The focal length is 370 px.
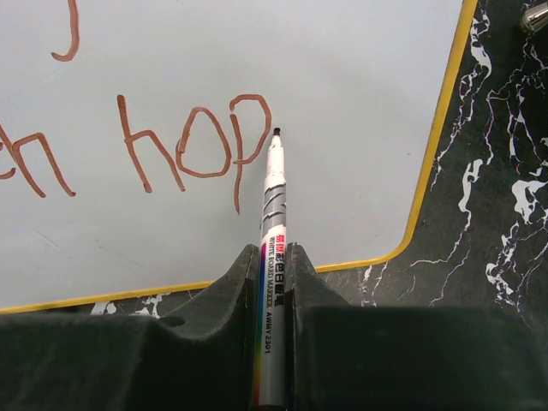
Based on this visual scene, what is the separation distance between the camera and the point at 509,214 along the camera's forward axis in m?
0.314

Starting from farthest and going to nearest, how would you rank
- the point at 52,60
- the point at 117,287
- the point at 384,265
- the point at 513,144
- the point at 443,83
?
the point at 513,144 > the point at 384,265 > the point at 117,287 > the point at 443,83 > the point at 52,60

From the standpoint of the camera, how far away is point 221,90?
17.2cm

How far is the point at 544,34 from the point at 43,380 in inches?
18.27

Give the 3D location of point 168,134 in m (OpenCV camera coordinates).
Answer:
(-0.051, -0.035, 0.185)

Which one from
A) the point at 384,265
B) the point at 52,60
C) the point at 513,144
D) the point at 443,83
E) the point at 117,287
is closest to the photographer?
the point at 52,60

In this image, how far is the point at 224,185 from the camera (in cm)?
20.9

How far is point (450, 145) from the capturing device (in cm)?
32.4

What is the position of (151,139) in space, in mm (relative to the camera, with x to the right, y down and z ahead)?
(-60, -33, 185)

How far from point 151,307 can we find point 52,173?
0.138 m

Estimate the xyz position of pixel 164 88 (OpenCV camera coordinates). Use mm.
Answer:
(-49, -52, 169)

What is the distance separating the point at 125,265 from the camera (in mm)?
243

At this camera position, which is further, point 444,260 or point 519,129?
point 519,129

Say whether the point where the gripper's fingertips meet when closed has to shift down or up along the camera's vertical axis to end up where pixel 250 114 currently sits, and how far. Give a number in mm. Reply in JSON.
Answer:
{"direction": "up", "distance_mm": 63}

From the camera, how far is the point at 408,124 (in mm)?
193

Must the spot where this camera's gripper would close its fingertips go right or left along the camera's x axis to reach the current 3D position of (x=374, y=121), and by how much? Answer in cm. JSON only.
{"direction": "right", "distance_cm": 5.2}

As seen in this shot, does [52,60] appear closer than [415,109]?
Yes

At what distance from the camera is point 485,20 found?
1.145 feet

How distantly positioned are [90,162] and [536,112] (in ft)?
1.224

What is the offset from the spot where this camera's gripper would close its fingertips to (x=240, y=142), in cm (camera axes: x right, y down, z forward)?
(-1.7, -5.1, 4.3)

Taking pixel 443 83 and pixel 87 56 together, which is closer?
pixel 87 56

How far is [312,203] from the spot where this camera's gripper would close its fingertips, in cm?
8.2

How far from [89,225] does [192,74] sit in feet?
0.365

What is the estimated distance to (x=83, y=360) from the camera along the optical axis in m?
0.032

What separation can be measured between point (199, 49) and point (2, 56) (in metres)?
0.077

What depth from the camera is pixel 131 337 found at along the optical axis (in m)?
0.034

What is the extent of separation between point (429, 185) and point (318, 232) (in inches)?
5.26
